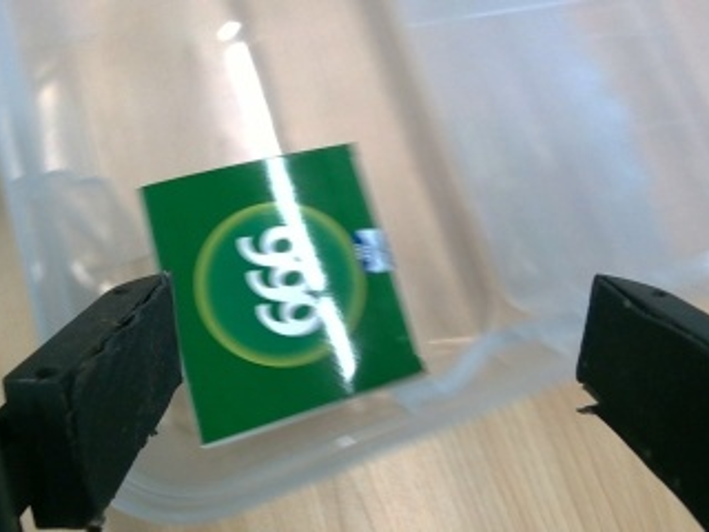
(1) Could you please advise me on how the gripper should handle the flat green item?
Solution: Please grip it gently by its opposite edges, taking care not to crush it or hit the container walls.
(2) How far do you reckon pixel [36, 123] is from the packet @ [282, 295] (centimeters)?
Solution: 17.8 cm.
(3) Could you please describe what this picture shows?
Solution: A flat green packet with a circle and white digits on it lies in a clear plastic container on a light wooden surface, with two dark gripper fingers at the sides of the view.
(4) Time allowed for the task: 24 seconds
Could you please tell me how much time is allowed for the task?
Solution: The time allowed for the task is 24 seconds.
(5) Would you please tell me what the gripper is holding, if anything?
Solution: Nothing; it appears empty.
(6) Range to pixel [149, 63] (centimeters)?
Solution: 25.7 cm.
